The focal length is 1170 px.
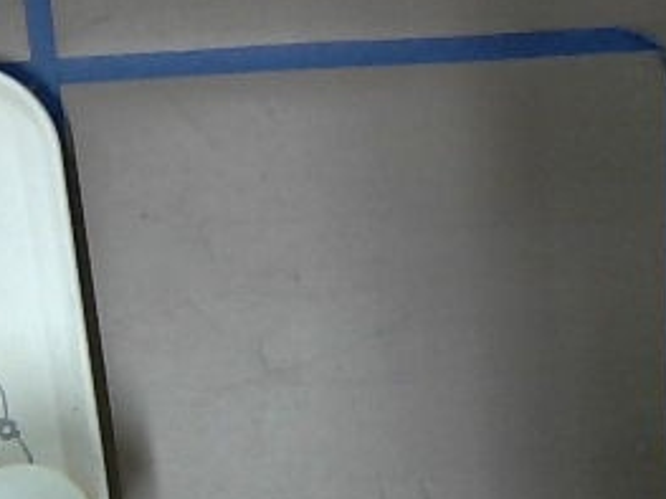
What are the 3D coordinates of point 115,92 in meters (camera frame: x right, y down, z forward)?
(-0.083, -0.059, 0.457)

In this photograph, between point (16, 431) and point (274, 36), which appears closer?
point (274, 36)

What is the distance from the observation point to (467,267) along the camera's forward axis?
0.458 meters

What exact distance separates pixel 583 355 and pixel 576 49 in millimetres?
119

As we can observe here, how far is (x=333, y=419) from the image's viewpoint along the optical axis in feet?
1.549

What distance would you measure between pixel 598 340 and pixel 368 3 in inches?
6.23

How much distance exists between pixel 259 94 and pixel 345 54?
0.036 m

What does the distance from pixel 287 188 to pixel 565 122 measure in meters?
0.110

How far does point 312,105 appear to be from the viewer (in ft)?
1.485

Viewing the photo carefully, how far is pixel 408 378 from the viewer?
46.7cm

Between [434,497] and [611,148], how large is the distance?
0.516 ft

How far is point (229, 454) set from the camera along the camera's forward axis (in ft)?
1.568

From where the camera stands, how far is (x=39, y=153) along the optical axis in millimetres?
459

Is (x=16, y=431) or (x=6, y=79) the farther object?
(x=16, y=431)

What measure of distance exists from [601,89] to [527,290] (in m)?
0.082

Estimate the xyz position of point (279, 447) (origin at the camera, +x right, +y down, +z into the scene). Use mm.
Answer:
(-22, 80, 476)

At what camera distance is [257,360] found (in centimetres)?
47.1

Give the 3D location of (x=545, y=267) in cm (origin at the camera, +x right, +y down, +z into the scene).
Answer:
(8.3, 0.7, 45.6)

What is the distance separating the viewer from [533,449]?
469 mm

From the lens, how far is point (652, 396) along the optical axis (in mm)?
462
